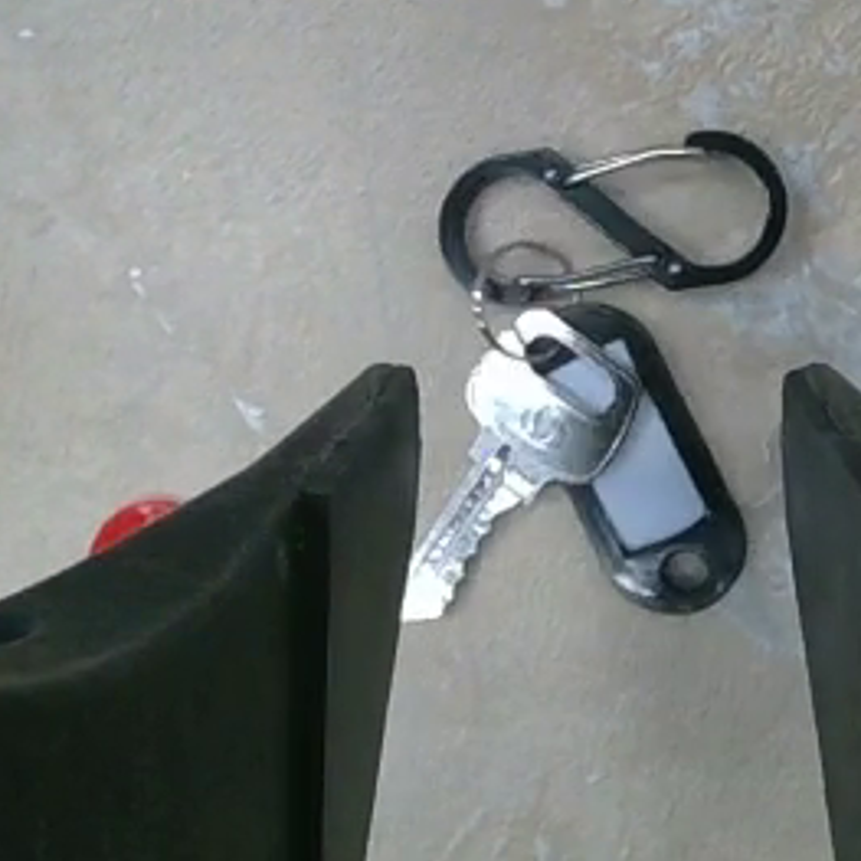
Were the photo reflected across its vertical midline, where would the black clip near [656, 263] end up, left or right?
left
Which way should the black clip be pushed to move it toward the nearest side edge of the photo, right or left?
right
